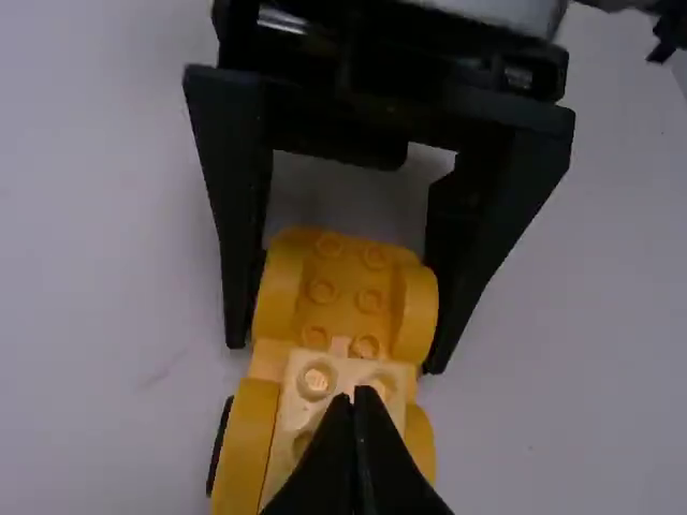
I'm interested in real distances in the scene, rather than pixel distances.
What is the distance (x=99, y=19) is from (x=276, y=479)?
0.715ft

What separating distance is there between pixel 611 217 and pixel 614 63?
0.478 ft

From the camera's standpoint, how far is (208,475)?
0.403 ft

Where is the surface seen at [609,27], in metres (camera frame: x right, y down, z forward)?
(0.193, -0.177, 0.313)

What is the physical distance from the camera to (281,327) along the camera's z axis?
0.126 meters

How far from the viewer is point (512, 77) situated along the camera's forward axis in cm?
11.9

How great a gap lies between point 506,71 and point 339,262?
3.00 inches

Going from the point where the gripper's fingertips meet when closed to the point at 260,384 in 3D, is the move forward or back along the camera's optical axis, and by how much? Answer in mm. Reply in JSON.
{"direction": "forward", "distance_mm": 22}

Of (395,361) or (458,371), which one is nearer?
(395,361)

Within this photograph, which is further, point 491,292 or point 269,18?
point 491,292

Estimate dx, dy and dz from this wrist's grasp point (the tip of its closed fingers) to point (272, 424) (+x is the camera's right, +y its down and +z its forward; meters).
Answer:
(-0.021, 0.007, 0.011)

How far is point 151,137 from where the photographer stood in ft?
0.568

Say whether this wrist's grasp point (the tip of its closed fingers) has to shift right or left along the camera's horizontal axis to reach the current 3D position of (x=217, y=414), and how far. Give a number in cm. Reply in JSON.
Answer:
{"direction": "left", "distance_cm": 4.3}

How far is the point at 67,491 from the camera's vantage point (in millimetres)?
114

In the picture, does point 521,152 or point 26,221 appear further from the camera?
point 26,221

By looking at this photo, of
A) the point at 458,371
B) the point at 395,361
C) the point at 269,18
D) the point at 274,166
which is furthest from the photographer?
the point at 274,166

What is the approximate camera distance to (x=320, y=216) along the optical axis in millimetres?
175

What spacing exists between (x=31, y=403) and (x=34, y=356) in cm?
1.4

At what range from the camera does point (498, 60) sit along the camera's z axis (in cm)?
11.4

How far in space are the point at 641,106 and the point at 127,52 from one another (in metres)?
0.306

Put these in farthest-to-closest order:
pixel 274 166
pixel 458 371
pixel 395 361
pixel 274 166
pixel 458 371
pixel 395 361

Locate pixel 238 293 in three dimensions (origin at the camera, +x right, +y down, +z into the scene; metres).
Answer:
(-0.034, 0.009, 0.125)

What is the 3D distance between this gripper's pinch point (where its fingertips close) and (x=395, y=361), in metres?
0.040

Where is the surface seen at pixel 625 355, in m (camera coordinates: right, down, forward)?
(0.117, 0.041, 0.179)

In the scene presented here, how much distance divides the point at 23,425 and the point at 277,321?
0.078 m

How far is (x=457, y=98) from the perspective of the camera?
110 mm

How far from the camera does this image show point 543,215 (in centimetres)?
20.6
